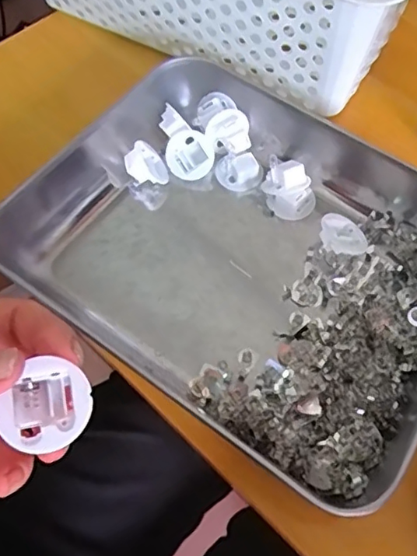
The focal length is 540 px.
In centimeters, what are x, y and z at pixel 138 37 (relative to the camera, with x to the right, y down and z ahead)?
(-5.5, -19.1, 42.3)

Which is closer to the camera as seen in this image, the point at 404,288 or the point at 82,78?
the point at 404,288

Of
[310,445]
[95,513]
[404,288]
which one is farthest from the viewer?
[95,513]

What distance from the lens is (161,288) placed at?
13.39 inches

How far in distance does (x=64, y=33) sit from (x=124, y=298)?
0.769ft

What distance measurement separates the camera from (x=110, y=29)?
1.408 ft

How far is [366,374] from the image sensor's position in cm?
30.3

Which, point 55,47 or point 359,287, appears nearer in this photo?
point 359,287

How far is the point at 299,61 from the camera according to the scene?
0.35 metres

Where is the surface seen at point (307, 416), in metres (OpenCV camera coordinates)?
(0.054, 0.075, 0.296)

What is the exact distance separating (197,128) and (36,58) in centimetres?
16.0

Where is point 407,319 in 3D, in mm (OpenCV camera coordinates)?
(117, 25, 317)

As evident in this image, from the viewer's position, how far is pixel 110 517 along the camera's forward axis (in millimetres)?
417

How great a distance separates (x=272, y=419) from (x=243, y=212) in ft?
0.46

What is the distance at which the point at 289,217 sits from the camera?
358mm

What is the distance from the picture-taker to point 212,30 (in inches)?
14.34

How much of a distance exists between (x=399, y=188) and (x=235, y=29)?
0.15 m

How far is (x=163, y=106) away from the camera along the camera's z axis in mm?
377

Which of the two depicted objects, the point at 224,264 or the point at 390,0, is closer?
the point at 390,0

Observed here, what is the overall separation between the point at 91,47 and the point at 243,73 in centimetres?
13.8

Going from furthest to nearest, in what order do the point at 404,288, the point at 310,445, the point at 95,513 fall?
the point at 95,513 → the point at 404,288 → the point at 310,445

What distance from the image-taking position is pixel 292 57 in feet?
1.16
